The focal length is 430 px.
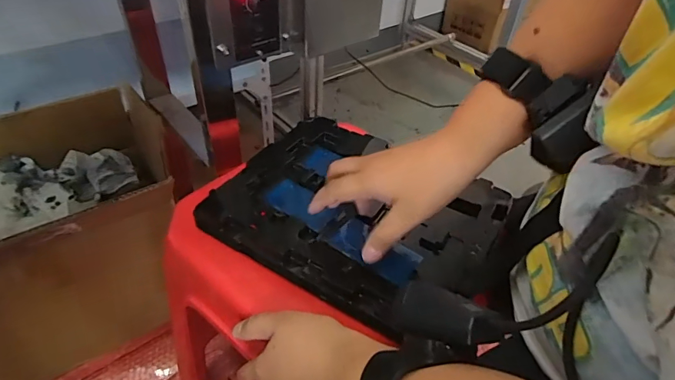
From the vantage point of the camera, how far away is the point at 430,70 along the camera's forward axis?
1883 mm

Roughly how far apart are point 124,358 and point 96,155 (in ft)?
1.30

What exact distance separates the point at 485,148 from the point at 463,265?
141 millimetres

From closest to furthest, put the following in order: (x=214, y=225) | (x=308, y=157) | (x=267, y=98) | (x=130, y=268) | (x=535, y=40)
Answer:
(x=535, y=40)
(x=214, y=225)
(x=308, y=157)
(x=130, y=268)
(x=267, y=98)

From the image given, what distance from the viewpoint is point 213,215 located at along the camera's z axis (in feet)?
1.44

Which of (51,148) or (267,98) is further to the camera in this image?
(267,98)

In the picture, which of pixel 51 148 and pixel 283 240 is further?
pixel 51 148

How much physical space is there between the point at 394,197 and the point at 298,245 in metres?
0.12

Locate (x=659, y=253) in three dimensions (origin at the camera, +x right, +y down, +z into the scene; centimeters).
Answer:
(14.2, 2.8, 19.0)

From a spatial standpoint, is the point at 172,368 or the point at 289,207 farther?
the point at 172,368

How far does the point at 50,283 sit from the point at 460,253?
0.62 metres

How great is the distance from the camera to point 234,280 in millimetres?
414

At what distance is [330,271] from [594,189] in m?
0.23

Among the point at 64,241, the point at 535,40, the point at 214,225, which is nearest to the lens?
the point at 535,40

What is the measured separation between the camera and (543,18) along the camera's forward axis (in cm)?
29.2

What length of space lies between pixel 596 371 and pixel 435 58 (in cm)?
182.6

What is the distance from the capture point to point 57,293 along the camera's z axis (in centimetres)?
68.6

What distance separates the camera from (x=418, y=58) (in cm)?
190.1

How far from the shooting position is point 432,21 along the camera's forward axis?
7.060 feet

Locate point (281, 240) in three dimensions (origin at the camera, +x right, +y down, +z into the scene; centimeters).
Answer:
(-5.4, 4.9, 42.1)

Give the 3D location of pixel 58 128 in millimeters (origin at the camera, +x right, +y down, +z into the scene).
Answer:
(-522, -116, 807)

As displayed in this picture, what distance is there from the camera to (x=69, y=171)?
2.703 ft

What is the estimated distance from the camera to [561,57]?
28.9 centimetres
